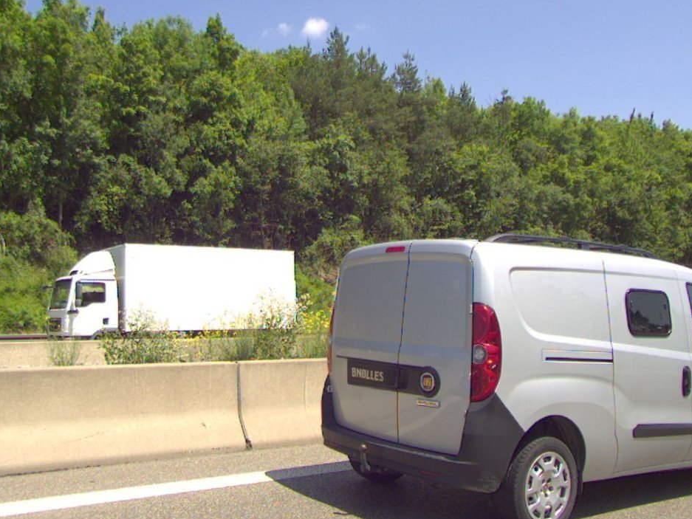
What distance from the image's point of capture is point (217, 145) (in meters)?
40.0

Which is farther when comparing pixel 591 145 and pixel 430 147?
pixel 591 145

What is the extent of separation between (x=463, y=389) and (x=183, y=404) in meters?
3.17

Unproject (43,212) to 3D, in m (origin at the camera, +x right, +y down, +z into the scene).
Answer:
(-16.53, -2.50, 38.22)

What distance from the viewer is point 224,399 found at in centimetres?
690

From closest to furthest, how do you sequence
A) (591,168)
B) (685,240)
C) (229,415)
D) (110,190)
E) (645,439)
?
(645,439) < (229,415) < (110,190) < (591,168) < (685,240)

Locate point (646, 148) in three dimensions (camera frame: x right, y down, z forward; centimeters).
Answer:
(2555, -911, 6716)

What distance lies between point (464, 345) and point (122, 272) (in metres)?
18.4

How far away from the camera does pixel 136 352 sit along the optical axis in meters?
7.57

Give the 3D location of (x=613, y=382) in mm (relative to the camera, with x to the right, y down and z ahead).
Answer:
(1823, 823, 5273)

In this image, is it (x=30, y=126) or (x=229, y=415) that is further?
(x=30, y=126)

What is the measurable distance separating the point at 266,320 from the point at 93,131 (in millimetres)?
30052

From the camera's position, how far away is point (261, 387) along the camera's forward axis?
7.22 meters

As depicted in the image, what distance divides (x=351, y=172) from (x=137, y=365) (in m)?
38.9

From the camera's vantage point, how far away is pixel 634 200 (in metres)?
61.2

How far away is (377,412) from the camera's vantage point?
4.97 meters

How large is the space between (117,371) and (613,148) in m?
69.2

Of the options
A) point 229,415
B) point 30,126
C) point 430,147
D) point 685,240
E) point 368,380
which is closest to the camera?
point 368,380

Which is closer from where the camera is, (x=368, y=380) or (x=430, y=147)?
(x=368, y=380)

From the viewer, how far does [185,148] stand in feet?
130

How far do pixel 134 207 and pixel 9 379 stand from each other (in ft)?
106

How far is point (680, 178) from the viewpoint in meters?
71.1

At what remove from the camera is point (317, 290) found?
5768 millimetres
